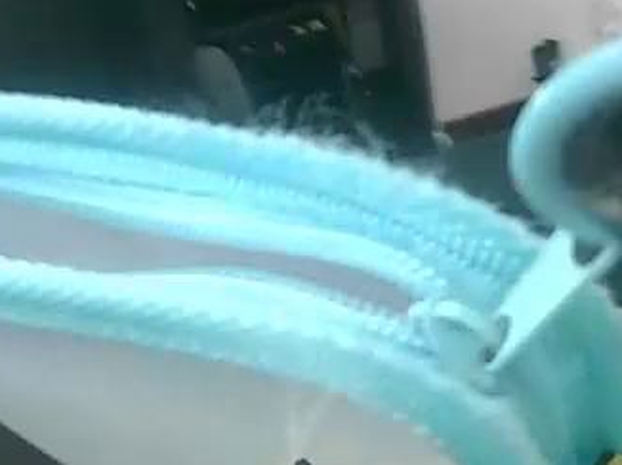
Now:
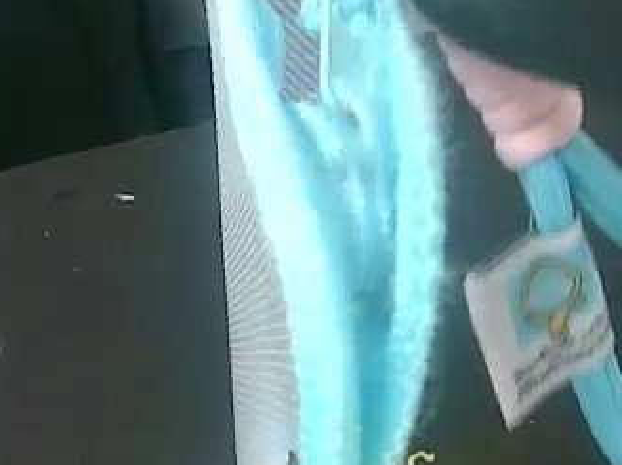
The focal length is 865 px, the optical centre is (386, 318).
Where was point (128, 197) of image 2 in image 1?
hidden
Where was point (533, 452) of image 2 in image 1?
out of view
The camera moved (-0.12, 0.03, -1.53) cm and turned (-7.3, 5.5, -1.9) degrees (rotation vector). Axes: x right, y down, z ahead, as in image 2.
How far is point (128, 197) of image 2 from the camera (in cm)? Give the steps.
Same point in image 1: hidden, so can't triangulate
Depth ≈ 44.0 cm
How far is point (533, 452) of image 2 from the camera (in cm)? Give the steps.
Same point in image 1: out of view, so can't triangulate
Depth ≈ 31.3 cm
